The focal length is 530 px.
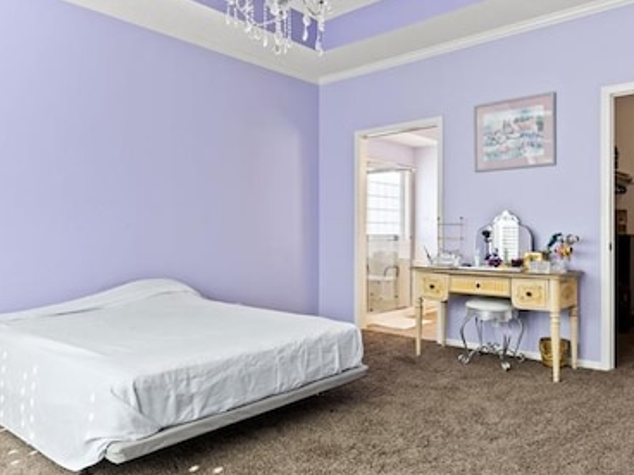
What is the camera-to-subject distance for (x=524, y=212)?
4.24m

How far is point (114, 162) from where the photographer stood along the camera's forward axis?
13.5ft

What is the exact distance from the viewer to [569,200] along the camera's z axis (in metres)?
3.99

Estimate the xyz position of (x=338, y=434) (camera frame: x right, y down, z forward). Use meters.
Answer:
(0.11, 1.00, 2.67)

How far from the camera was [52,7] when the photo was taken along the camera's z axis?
3.76 meters

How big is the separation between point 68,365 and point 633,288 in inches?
217

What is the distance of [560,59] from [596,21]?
343mm

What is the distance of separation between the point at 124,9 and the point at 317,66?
6.27 ft

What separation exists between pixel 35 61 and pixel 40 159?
0.66m

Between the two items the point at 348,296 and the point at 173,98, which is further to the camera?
the point at 348,296

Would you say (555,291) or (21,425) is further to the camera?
(555,291)

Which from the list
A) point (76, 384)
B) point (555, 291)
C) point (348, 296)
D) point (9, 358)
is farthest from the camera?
point (348, 296)

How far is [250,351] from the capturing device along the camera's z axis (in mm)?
2603

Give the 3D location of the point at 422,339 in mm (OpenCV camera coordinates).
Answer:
(1014, 974, 4995)

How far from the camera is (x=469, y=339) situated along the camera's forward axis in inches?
181

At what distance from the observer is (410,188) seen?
8073 millimetres

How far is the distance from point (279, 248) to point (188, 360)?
2995 mm

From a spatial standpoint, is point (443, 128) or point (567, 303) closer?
point (567, 303)

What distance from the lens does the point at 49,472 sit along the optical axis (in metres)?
2.32

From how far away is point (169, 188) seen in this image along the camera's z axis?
14.6 feet

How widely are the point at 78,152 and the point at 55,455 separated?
229 cm

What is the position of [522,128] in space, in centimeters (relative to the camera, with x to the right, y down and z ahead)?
(167, -89, 423)

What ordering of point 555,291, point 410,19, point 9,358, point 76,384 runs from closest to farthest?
point 76,384, point 9,358, point 555,291, point 410,19
